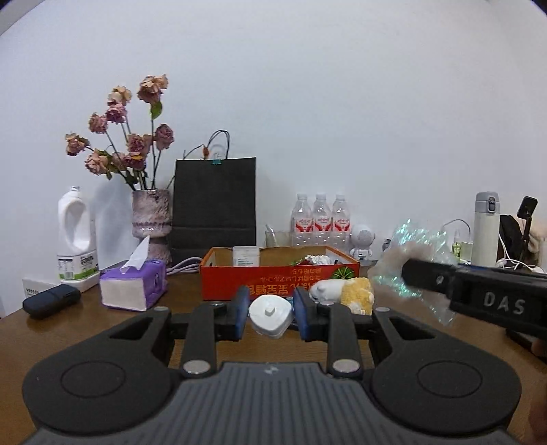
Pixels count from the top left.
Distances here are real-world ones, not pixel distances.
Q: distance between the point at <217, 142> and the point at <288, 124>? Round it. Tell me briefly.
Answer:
Roughly 24cm.
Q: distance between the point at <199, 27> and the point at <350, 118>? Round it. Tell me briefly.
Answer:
Roughly 70cm.
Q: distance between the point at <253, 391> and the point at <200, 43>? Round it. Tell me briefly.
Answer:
Roughly 105cm.
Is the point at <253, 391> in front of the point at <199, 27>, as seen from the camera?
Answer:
yes
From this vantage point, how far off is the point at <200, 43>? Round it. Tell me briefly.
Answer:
Approximately 75cm.
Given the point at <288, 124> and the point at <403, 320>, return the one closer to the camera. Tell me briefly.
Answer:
the point at <403, 320>
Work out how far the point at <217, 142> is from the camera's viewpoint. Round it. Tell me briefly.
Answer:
It's about 79cm away.
